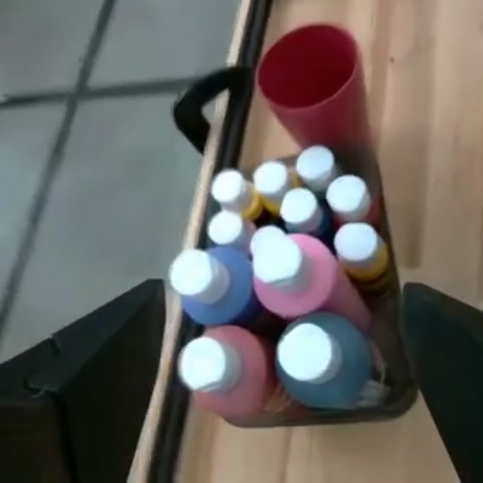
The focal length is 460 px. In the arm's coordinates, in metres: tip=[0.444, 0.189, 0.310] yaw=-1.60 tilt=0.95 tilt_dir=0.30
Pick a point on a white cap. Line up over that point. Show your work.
White cap: pixel (307, 347)
Going straight down, the gripper lands at: (423, 437)
Gap right in the image ≈ -0.029 m
Gap up in the image ≈ 0.024 m
Image right, in the arm's axes = (cos(yaw), sin(yaw)) = (cos(-1.60), sin(-1.60)) = (-0.029, -1.000)
Image up, in the arm's axes = (-sin(yaw), cos(yaw)) = (1.000, -0.029)
Move = gap right × image right + gap up × image up = -0.029 × (-0.029, -1.000) + 0.024 × (1.000, -0.029) = (0.025, 0.028) m
Target = tip + move = (0.444, 0.189) + (0.025, 0.028) = (0.469, 0.217) m
Distance to move = √(0.025² + 0.028²) = 0.038 m
Lined up already (within 0.02 m)? 0.038 ≥ 0.02, so no
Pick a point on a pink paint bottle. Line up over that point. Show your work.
Pink paint bottle: pixel (301, 283)
Going straight down, the gripper lands at: (423, 437)
Gap right in the image ≈ -0.032 m
Gap up in the image ≈ 0.060 m
Image right, in the arm's axes = (cos(yaw), sin(yaw)) = (cos(-1.60), sin(-1.60)) = (-0.029, -1.000)
Image up, in the arm's axes = (-sin(yaw), cos(yaw)) = (1.000, -0.029)
Move = gap right × image right + gap up × image up = -0.032 × (-0.029, -1.000) + 0.060 × (1.000, -0.029) = (0.061, 0.030) m
Target = tip + move = (0.444, 0.189) + (0.061, 0.030) = (0.505, 0.219) m
Distance to move = √(0.061² + 0.030²) = 0.068 m
Lined up already (within 0.02 m)? 0.068 ≥ 0.02, so no
